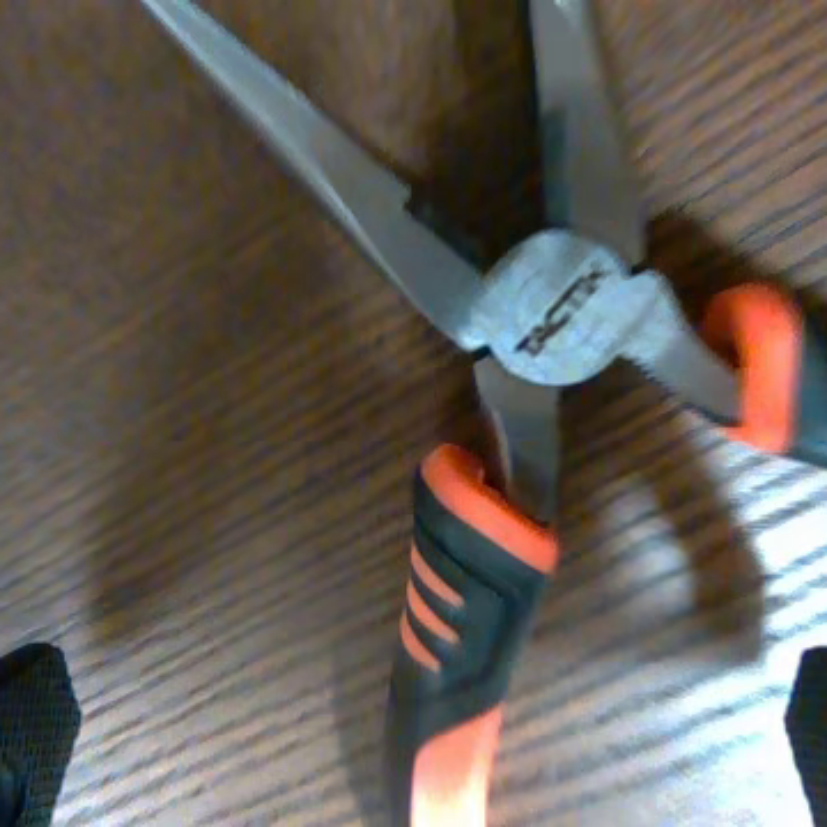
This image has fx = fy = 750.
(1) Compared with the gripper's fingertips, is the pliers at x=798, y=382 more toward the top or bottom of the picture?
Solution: top
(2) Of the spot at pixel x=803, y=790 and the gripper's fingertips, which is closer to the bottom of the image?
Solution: the spot at pixel x=803, y=790
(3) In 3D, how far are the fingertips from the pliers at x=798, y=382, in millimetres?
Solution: approx 57 millimetres
